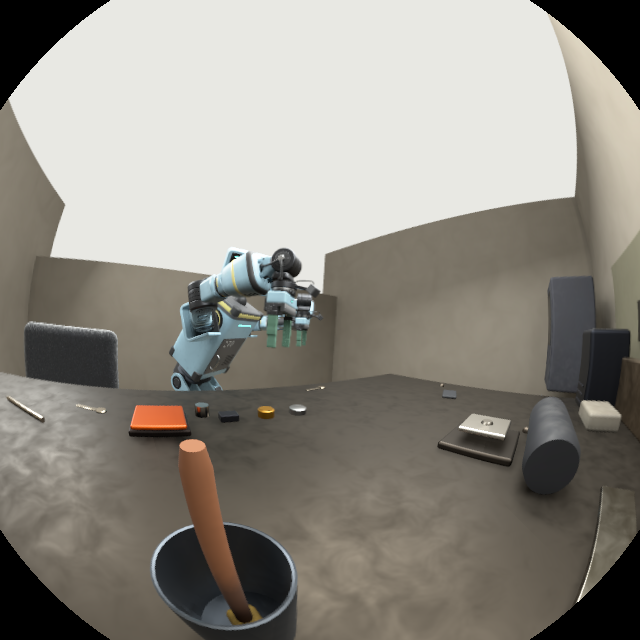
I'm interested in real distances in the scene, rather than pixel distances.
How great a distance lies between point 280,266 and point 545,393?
2.335 m

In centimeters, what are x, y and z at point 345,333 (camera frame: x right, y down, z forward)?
(38.1, 20.2, 342.5)

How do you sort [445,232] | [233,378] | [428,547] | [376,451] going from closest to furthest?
[428,547]
[376,451]
[445,232]
[233,378]

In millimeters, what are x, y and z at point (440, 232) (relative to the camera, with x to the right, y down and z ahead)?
(1383, -1004, 2267)

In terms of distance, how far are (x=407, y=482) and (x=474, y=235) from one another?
2474 mm

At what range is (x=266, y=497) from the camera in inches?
11.24

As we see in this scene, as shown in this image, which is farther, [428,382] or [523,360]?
[523,360]

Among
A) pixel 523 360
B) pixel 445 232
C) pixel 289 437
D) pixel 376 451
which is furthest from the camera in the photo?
pixel 445 232

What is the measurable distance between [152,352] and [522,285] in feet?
12.454

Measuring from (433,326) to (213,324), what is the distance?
2.188 m

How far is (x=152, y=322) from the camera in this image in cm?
204.7

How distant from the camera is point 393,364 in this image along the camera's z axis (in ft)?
8.846

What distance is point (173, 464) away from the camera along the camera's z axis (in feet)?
1.027

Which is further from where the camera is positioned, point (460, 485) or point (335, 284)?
point (335, 284)

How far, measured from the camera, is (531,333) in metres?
1.448

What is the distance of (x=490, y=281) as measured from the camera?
1808mm

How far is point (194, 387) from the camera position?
3.762 feet

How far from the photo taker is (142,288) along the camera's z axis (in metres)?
1.966

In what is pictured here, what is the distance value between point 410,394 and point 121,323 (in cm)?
269.3

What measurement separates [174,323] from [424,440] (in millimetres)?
2553

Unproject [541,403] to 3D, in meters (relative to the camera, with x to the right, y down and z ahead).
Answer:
(0.581, 0.219, 0.376)

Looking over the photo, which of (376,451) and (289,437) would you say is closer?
(376,451)

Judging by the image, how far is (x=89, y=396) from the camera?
0.449m
